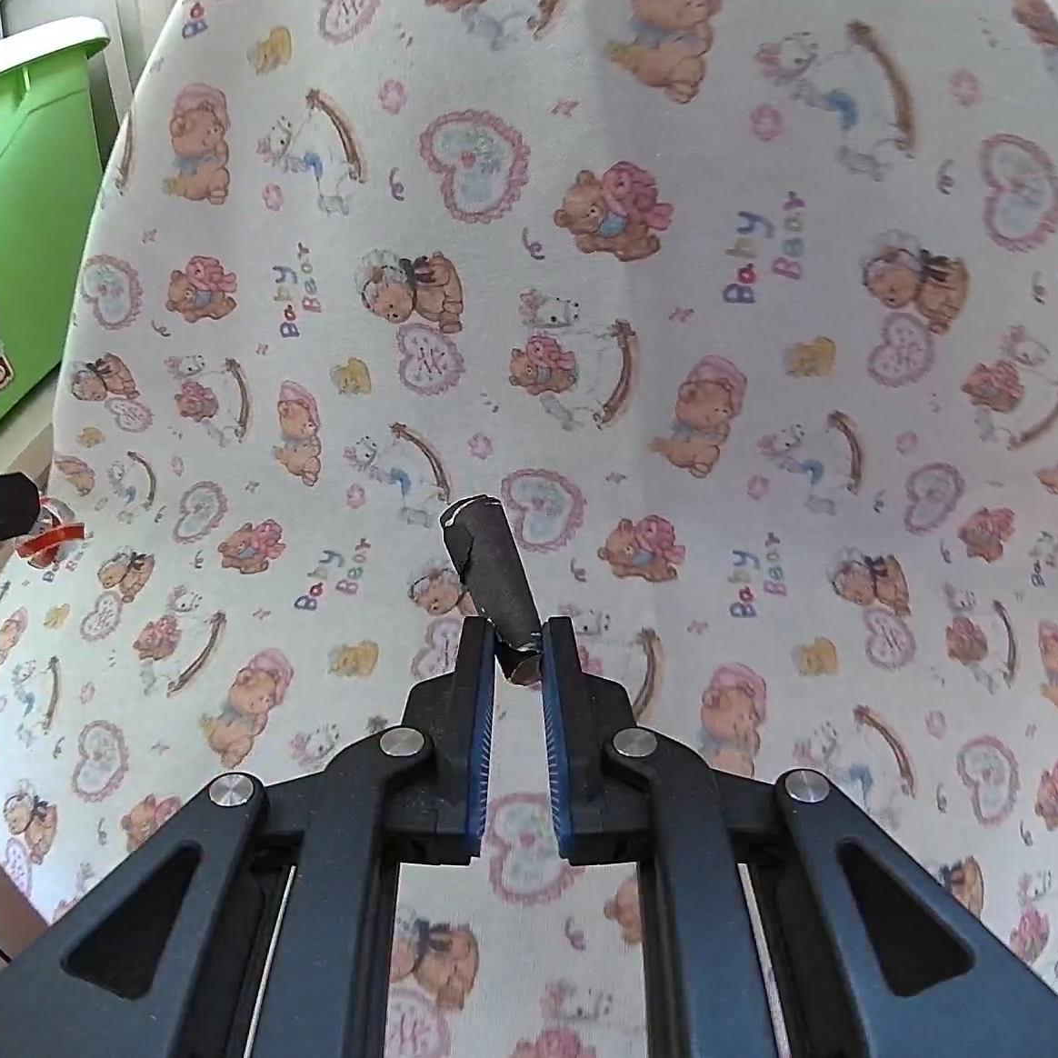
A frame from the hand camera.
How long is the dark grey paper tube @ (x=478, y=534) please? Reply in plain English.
Tip to tip, the dark grey paper tube @ (x=478, y=534) measures about 47 millimeters.
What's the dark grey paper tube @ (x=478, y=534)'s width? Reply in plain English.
The dark grey paper tube @ (x=478, y=534) is roughly 14 millimeters across.
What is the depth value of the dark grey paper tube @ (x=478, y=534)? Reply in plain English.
The distance between the lens and the dark grey paper tube @ (x=478, y=534) is 135 millimeters.
